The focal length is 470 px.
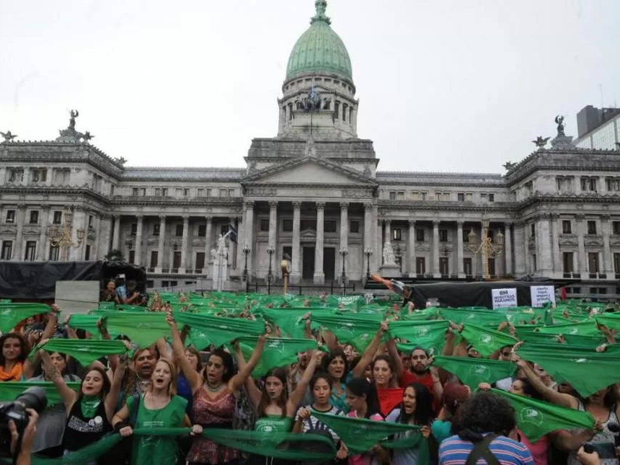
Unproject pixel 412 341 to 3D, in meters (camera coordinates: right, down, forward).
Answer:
(2.09, 2.22, 9.52)

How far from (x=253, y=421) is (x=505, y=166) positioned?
72262 millimetres

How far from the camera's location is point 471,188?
218ft

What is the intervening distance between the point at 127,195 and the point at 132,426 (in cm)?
6714

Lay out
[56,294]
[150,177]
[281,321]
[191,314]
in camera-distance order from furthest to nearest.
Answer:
1. [150,177]
2. [56,294]
3. [281,321]
4. [191,314]

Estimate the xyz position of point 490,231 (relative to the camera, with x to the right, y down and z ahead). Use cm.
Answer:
(2534, -21, 6523)

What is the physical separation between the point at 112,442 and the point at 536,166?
6232cm

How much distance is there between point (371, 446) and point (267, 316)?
20.1 feet

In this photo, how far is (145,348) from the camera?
26.1 feet

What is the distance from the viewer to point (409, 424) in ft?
18.8

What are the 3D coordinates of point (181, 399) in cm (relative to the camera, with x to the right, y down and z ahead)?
(-163, 212, 596)

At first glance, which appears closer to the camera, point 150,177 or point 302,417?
point 302,417

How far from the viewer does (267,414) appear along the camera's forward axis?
6.11 m

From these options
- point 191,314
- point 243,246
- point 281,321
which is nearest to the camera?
point 191,314

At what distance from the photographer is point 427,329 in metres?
9.50

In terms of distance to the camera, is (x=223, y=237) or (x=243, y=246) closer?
(x=223, y=237)

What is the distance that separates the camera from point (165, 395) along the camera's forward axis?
235 inches

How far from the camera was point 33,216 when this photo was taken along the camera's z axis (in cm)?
6135

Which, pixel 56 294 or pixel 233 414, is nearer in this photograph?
pixel 233 414

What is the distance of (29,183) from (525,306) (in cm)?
6233

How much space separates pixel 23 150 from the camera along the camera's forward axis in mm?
62730

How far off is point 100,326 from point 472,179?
219 feet

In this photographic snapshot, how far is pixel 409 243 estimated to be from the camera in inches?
2526
